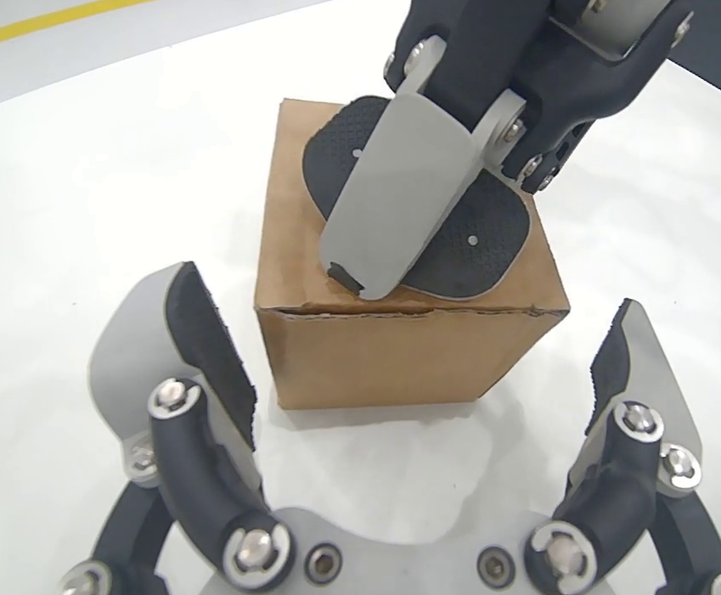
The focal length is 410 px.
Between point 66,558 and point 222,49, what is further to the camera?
point 222,49

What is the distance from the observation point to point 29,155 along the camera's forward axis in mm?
225

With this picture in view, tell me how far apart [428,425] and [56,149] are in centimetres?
24.3

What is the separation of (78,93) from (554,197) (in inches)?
11.95

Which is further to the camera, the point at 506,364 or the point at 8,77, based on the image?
the point at 8,77

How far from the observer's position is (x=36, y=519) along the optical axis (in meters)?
0.14

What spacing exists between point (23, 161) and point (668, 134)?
450mm

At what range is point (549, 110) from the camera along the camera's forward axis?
0.251ft

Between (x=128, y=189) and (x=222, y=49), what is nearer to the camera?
(x=128, y=189)

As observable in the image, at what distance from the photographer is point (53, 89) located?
0.25 meters

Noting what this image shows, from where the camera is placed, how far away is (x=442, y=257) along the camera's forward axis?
4.07 inches

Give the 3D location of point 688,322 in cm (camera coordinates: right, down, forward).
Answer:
(18.5, 1.5, 20.7)

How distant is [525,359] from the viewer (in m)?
0.19

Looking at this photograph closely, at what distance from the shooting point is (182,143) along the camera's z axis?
24.0 cm

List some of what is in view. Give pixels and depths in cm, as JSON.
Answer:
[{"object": "white table", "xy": [48, 212], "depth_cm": 20.7}, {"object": "small brown cardboard carton", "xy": [406, 345], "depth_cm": 12.4}]

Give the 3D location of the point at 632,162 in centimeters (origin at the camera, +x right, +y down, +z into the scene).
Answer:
(20.4, -10.2, 27.7)

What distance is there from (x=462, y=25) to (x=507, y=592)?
0.304 feet

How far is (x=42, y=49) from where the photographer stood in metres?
1.31
